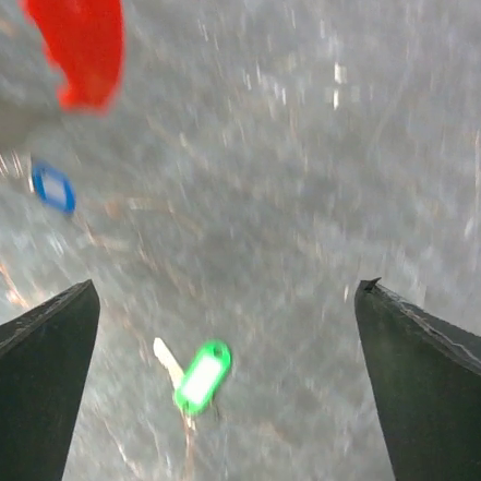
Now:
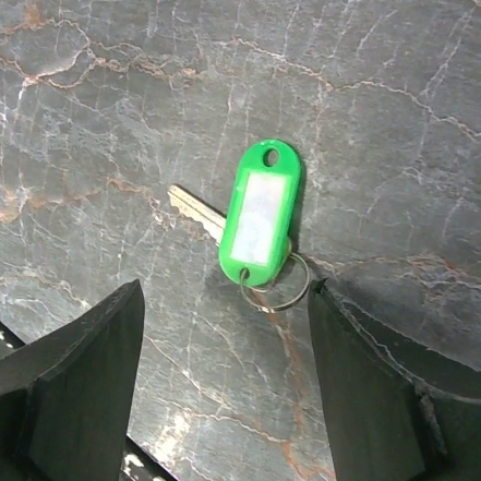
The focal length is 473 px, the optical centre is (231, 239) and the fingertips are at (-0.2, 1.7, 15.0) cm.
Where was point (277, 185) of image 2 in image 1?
[216, 367]
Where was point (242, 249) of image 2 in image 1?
[190, 392]
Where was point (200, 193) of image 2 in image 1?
[174, 353]
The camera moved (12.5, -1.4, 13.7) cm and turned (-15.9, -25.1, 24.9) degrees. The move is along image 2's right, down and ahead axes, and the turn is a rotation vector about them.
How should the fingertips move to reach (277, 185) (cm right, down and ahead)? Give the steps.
In image 1: (216, 367)
Lens distortion: small
With the camera's turn undone = (216, 367) rotated by (15.9, 25.1, -24.9) degrees = (458, 187)
Shift in x = 458 - 277 = 181 px
Pixels from centre = 458 - 231 = 227 px
Depth = (focal length * move right - pixels from centre * move ahead) / shift = (473 * 12.5 - 227 * 13.7) / 181 = (5912.5 - 3109.9) / 181 = 2802.6 / 181 = 15.5 cm
Right of the camera = (x - centre x) * depth / focal length = (277 - 231) * 15.5 / 473 = 1.5 cm
Down from the camera = (y - centre y) * depth / focal length = (185 - 239) * 15.5 / 473 = -1.8 cm
From the fingertips = (right, down, depth) - fingertips = (1.5, -1.8, 15.5) - (-0.2, 1.7, 15.0) = (1.7, -3.5, 0.5) cm
Would the fingertips close on that exact spot? no
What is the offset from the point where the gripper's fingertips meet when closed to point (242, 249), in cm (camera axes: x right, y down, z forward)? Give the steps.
In image 1: (190, 392)
Lens distortion: small
With the camera's turn undone = (190, 392) rotated by (15.9, 25.1, -24.9) degrees = (440, 221)
Shift in x = 440 - 242 = 198 px
Pixels from centre = 440 - 231 = 209 px
Depth = (focal length * move right - pixels from centre * move ahead) / shift = (473 * 12.5 - 209 * 13.7) / 198 = (5912.5 - 2863.3) / 198 = 3049.2 / 198 = 15.4 cm
Right of the camera = (x - centre x) * depth / focal length = (242 - 231) * 15.4 / 473 = 0.4 cm
Down from the camera = (y - centre y) * depth / focal length = (249 - 239) * 15.4 / 473 = 0.3 cm
From the fingertips = (right, down, depth) - fingertips = (0.4, 0.3, 15.4) - (-0.2, 1.7, 15.0) = (0.6, -1.4, 0.4) cm
Would the fingertips close on that exact spot? maybe
